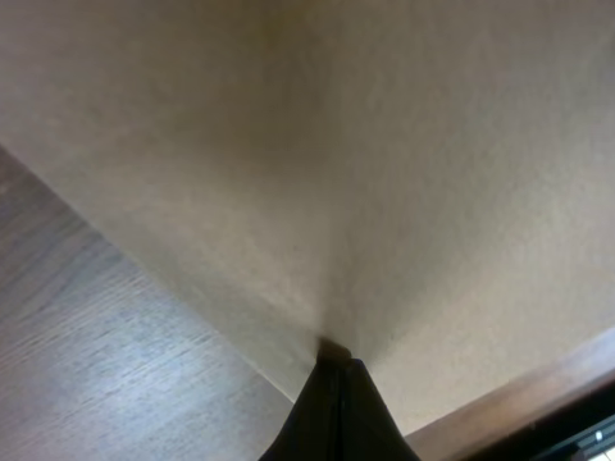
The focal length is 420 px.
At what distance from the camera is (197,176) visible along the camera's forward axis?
17.4 cm

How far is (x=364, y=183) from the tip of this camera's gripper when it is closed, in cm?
10.9

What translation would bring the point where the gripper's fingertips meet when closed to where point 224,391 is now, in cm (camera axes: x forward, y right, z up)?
(14.8, -5.5, -5.8)

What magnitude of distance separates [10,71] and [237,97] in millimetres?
73

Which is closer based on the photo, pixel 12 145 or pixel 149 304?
pixel 12 145

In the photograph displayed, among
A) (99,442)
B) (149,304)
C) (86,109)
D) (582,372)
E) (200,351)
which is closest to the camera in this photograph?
(86,109)

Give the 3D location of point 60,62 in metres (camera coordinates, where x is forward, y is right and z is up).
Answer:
(0.146, -0.082, 0.056)

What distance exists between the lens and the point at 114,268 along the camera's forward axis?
19.1cm

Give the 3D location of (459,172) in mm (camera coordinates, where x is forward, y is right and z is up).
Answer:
(191, 72, 28)

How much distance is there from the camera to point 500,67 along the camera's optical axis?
169mm

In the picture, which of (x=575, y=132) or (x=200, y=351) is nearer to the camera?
(x=575, y=132)

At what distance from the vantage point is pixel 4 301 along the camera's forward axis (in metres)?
0.191

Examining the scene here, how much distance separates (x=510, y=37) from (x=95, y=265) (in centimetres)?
20.0

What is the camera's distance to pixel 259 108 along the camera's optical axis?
0.538 feet

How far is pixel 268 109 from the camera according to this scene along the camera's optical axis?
0.541ft

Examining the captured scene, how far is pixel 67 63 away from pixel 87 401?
0.567ft

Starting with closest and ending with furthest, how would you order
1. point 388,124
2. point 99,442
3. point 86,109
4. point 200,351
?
point 86,109
point 388,124
point 200,351
point 99,442

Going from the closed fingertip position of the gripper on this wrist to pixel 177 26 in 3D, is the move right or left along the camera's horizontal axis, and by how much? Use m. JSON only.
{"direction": "left", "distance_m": 0.052}

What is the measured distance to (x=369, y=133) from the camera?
176mm

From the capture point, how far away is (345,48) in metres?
0.157

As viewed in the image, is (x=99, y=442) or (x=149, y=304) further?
(x=99, y=442)

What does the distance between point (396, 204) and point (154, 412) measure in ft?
0.591

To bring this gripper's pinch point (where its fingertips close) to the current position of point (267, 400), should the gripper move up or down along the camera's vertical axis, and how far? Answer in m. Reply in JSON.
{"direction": "down", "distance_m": 0.068}

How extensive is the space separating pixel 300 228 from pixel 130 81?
0.088 m

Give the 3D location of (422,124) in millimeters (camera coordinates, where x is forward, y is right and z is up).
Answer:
(177, 50, 46)

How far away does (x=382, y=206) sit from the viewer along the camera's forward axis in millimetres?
194

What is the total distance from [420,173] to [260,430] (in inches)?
7.56
